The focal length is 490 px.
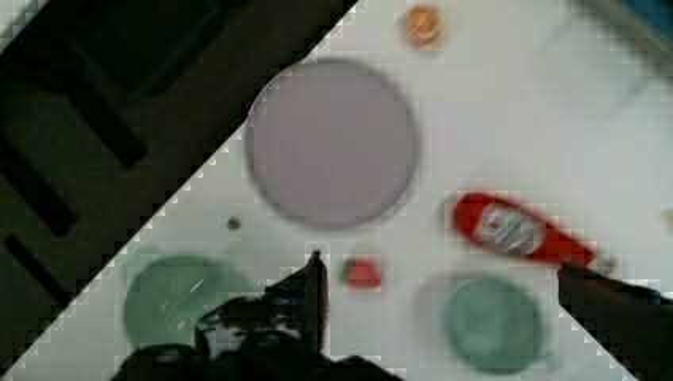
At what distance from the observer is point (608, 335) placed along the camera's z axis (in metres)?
0.141

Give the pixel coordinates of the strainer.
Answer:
(170, 299)

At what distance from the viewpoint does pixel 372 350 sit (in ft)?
2.094

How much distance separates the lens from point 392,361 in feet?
2.107

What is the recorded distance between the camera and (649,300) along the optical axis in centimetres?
12.7

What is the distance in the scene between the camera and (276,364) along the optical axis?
3.72 inches

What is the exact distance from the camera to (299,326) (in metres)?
0.110

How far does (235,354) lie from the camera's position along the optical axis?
0.105 metres
